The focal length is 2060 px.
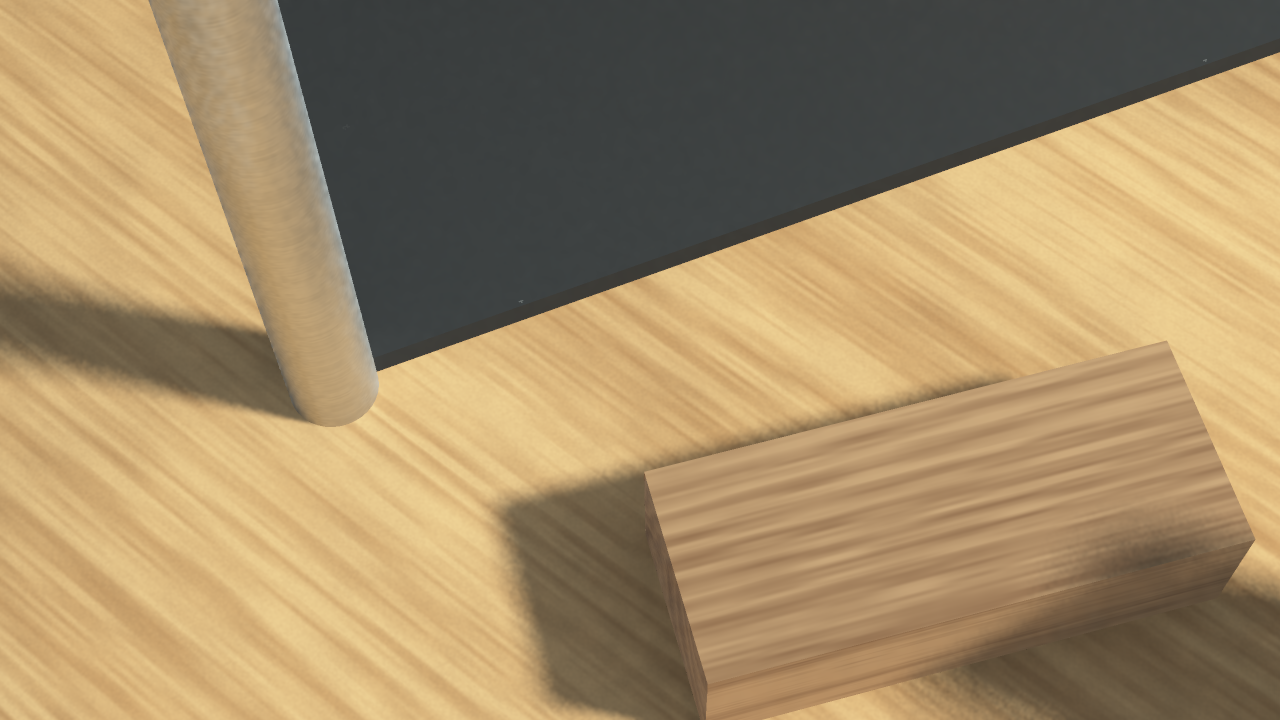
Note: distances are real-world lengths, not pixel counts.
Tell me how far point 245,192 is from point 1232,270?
0.196 meters

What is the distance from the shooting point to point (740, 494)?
351mm

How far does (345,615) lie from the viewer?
0.370 m

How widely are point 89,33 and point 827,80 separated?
15.4 centimetres

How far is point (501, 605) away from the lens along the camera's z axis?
37.1 centimetres

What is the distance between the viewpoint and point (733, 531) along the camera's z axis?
34.8cm

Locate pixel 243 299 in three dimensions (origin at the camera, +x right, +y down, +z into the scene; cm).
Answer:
(-7.7, -1.2, 40.1)

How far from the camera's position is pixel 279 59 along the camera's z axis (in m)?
0.294

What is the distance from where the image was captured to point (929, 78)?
41.7cm

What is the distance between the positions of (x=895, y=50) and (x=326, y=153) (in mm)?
117

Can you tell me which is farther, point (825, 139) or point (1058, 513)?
point (825, 139)

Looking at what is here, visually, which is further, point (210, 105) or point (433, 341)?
point (433, 341)

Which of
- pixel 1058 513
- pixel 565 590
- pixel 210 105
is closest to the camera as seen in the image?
pixel 210 105

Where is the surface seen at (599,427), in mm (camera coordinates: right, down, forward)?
(-8, 13, 387)

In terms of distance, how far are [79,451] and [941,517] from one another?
161 millimetres

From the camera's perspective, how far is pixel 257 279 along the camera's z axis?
342mm

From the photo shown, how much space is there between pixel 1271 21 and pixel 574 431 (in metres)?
0.168

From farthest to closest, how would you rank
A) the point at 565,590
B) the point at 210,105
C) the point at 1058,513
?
the point at 565,590
the point at 1058,513
the point at 210,105

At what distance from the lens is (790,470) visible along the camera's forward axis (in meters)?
0.353

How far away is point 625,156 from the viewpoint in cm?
40.9

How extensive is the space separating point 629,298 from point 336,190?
6.2cm

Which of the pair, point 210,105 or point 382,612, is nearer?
point 210,105

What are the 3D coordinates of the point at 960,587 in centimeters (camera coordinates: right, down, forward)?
(5.3, 3.8, 34.3)
